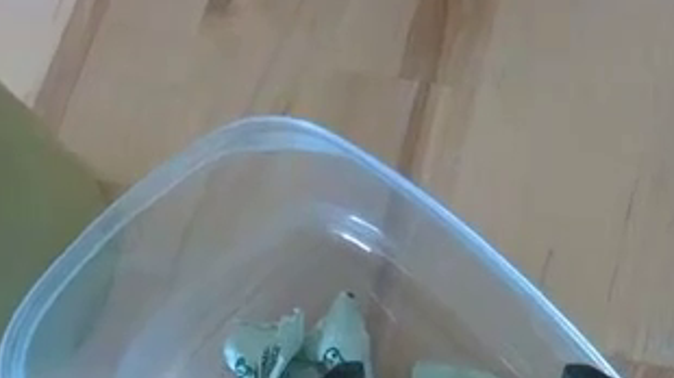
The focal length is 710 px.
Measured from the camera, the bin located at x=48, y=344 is 16 cm away.
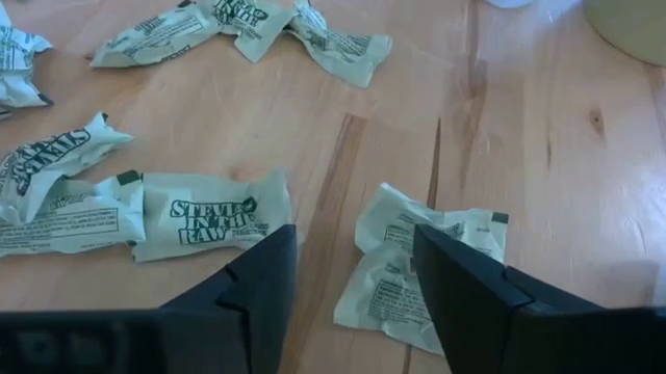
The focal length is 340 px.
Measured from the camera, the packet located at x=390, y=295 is 11 cm away.
